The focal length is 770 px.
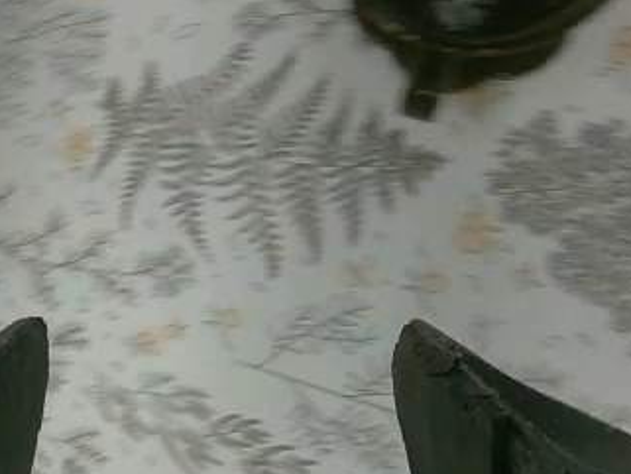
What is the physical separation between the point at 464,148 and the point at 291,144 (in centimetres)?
7.3

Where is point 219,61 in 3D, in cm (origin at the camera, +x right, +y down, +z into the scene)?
(-4.4, -7.9, 34.6)

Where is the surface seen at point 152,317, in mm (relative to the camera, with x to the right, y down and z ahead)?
(-74, 37, 344)

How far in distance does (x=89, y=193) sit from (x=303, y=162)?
3.97 inches

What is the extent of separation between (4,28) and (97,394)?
181mm

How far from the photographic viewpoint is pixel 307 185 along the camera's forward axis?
0.339 meters

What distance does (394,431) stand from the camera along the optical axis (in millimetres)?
330

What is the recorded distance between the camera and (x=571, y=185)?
32.8cm

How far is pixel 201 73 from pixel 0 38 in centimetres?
10.3

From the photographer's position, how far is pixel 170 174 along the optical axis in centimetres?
34.6

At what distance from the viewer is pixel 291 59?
0.343 metres

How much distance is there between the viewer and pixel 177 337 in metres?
0.342

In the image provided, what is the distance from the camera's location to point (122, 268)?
1.137 ft

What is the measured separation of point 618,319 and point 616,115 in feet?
0.271

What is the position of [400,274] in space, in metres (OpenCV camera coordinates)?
(0.035, 0.016, 0.333)

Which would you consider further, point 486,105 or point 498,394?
point 486,105

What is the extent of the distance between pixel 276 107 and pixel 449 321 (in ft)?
0.390

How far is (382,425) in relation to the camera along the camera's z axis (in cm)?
33.1

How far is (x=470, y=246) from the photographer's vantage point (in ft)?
1.085

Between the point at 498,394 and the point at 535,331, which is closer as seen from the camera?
the point at 498,394

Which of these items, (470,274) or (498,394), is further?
(470,274)
